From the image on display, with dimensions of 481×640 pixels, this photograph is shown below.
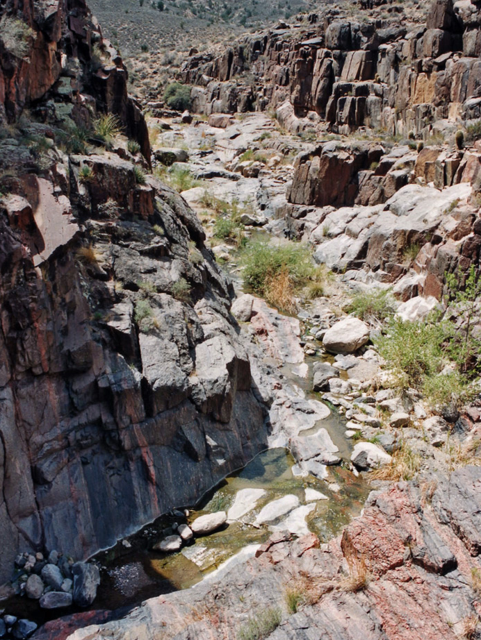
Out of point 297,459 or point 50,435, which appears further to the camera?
point 297,459

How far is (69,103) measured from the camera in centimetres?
1128

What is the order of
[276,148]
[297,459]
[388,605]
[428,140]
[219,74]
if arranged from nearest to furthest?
[388,605] → [297,459] → [428,140] → [276,148] → [219,74]

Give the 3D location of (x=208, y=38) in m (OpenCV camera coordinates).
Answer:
(-3.18, -27.73, 54.50)

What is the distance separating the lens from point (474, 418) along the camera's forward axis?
9729 mm

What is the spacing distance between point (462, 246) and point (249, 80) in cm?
3274

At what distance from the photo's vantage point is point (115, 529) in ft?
23.7

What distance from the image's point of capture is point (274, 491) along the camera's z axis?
8.32 m

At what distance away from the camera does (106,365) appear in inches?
307

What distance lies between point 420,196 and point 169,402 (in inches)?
460

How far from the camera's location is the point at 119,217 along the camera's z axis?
10196 millimetres

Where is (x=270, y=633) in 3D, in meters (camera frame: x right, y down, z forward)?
(0.26, 2.70, 4.93)

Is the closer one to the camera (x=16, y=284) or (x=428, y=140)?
(x=16, y=284)

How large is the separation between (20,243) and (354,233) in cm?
1308

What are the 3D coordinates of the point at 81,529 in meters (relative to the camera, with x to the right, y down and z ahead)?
(-1.95, 2.57, 6.92)

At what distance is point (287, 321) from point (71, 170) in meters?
6.77

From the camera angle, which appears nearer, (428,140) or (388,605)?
(388,605)

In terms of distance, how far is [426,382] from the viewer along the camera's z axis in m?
10.7

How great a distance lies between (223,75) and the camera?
42.7m

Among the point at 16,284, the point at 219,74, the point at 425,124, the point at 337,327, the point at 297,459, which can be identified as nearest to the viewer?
the point at 16,284

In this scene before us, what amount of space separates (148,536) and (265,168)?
22775 millimetres

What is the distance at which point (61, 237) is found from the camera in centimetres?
739

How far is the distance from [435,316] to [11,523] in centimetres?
899
